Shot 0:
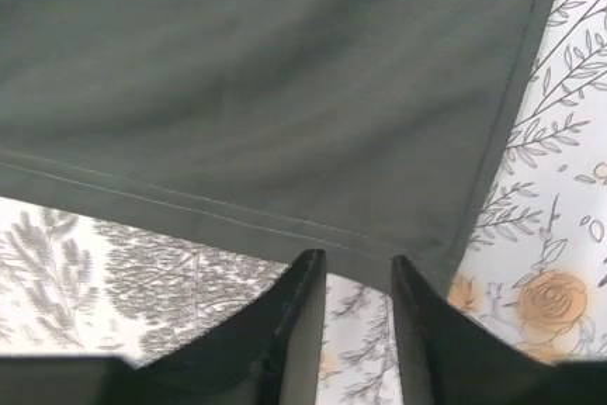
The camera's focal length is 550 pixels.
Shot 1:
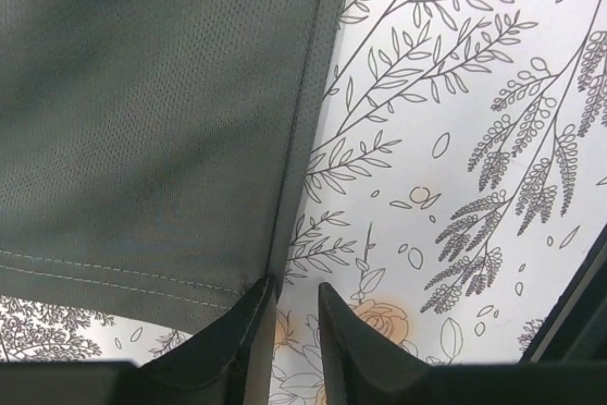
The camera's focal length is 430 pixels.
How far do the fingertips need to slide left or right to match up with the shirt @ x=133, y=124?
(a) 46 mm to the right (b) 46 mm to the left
b
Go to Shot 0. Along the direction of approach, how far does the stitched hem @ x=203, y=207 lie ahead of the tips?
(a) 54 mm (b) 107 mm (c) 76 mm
a
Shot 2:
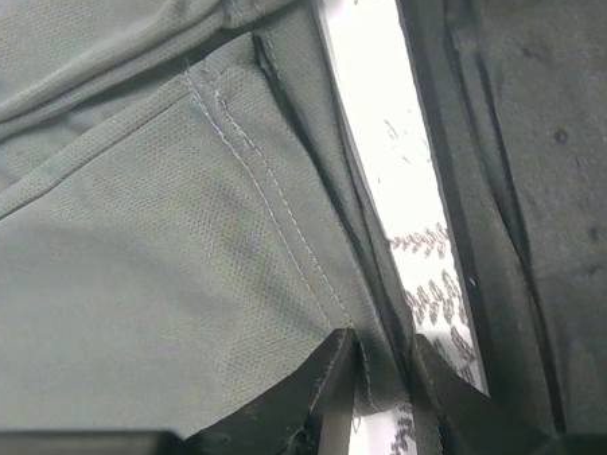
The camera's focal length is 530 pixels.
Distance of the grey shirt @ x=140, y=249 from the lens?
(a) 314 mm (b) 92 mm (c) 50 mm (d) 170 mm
d
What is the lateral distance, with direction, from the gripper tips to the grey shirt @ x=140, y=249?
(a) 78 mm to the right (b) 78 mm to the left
b
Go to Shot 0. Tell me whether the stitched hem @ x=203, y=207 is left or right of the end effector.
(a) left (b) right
a
